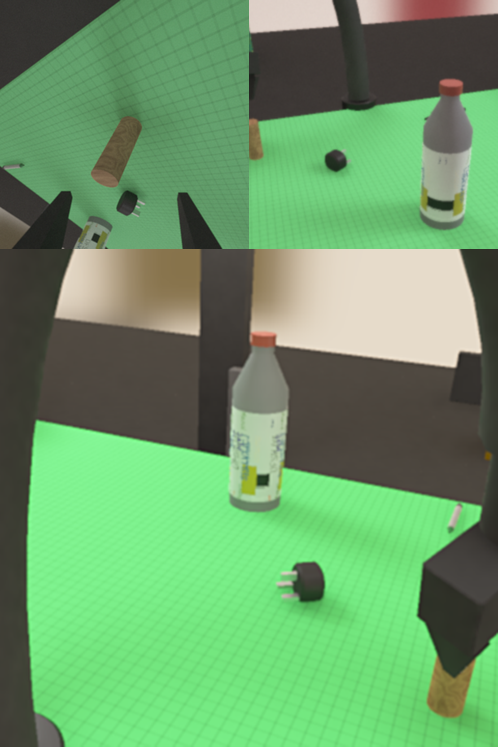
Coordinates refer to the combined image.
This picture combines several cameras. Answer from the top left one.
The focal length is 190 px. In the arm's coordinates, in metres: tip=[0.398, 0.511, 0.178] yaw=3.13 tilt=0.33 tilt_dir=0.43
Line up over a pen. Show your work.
Pen: pixel (13, 166)
Where the gripper would land: (159, 105)
Gap right in the picture ~ -0.305 m
Gap up in the picture ~ -0.233 m
Picture right, in the arm's axes = (cos(yaw), sin(yaw)) = (cos(3.13), sin(3.13)) = (-1.000, 0.012)
Picture up, in the arm's axes = (-sin(yaw), cos(yaw)) = (-0.012, -1.000)
Move = gap right * picture right + gap up * picture up = -0.305 * (-1.000, 0.012) + (-0.233) * (-0.012, -1.000) = (0.308, 0.229) m
New position = tip + move = (0.398, 0.511) + (0.308, 0.229) = (0.706, 0.740) m
Distance to move = sqrt(0.308**2 + 0.229**2) = 0.384 m
Lined up before moving (within 0.02 m)? 0.384 >= 0.02, so no
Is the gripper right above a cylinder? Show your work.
Cylinder: pixel (117, 152)
Where the gripper would land: (159, 105)
Gap right in the picture ~ -0.028 m
Gap up in the picture ~ -0.024 m
Picture right, in the arm's axes = (cos(yaw), sin(yaw)) = (cos(3.13), sin(3.13)) = (-1.000, 0.012)
Picture up, in the arm's axes = (-sin(yaw), cos(yaw)) = (-0.012, -1.000)
Move = gap right * picture right + gap up * picture up = -0.028 * (-1.000, 0.012) + (-0.024) * (-0.012, -1.000) = (0.028, 0.024) m
New position = tip + move = (0.398, 0.511) + (0.028, 0.024) = (0.426, 0.535) m
Distance to move = sqrt(0.028**2 + 0.024**2) = 0.037 m
Lined up (within 0.02 m)? 0.037 >= 0.02, so no
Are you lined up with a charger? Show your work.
Charger: pixel (129, 204)
Where the gripper would land: (159, 105)
Gap right in the picture ~ -0.029 m
Gap up in the picture ~ -0.194 m
Picture right, in the arm's axes = (cos(yaw), sin(yaw)) = (cos(3.13), sin(3.13)) = (-1.000, 0.012)
Picture up, in the arm's axes = (-sin(yaw), cos(yaw)) = (-0.012, -1.000)
Move = gap right * picture right + gap up * picture up = -0.029 * (-1.000, 0.012) + (-0.194) * (-0.012, -1.000) = (0.031, 0.194) m
New position = tip + move = (0.398, 0.511) + (0.031, 0.194) = (0.429, 0.705) m
Distance to move = sqrt(0.031**2 + 0.194**2) = 0.196 m
Lined up (within 0.02 m)? 0.196 >= 0.02, so no
